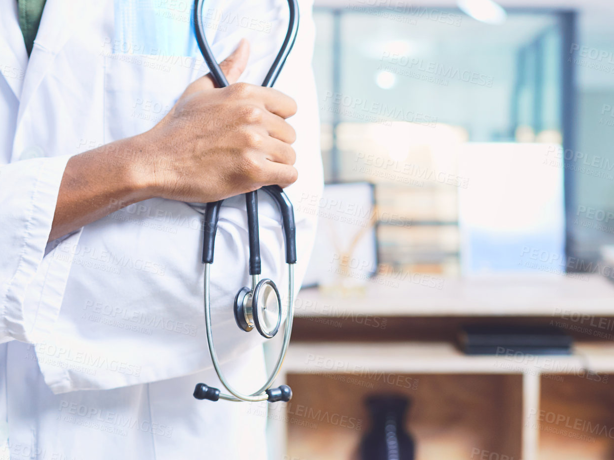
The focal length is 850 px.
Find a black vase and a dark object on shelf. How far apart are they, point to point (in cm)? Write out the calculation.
Black vase: at (386, 445), depth: about 183.2 cm
Dark object on shelf: at (513, 340), depth: about 175.2 cm
Offset across the image: about 35.3 cm
Depth offset = 183.2 - 175.2 = 8.0 cm
Straight-line distance = sqrt(offset across the image^2 + depth offset^2) = sqrt(35.3^2 + 8.0^2) = 36.2 cm
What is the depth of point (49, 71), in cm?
107.0
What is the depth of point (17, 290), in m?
0.998
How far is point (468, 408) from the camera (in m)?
1.933
